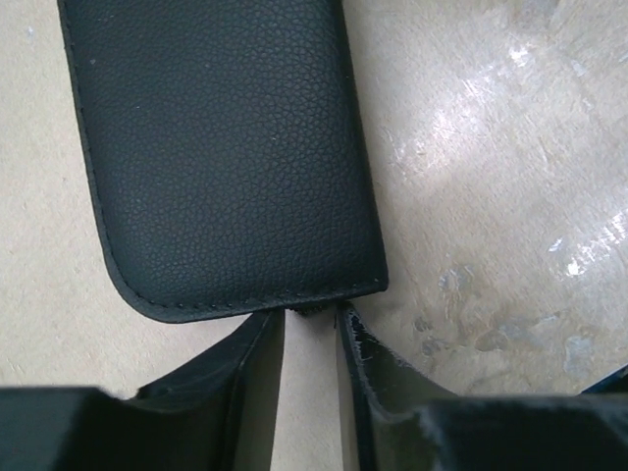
Given the spot at pixel (345, 47) and the spot at pixel (317, 420), the farther one from the lens is the spot at pixel (317, 420).
Straight-line distance, the spot at pixel (471, 135) to the spot at pixel (345, 47): 1.9 inches.
Relative to the camera, the spot at pixel (471, 135) sits at a depth of 5.2 inches.
Seen from the camera, the spot at pixel (286, 134) lies at a depth of 5.2 inches.
The camera's distance to the spot at pixel (398, 210) comes out to 5.6 inches.
From the viewpoint of this photo, the spot at pixel (314, 275) is 5.2 inches away.
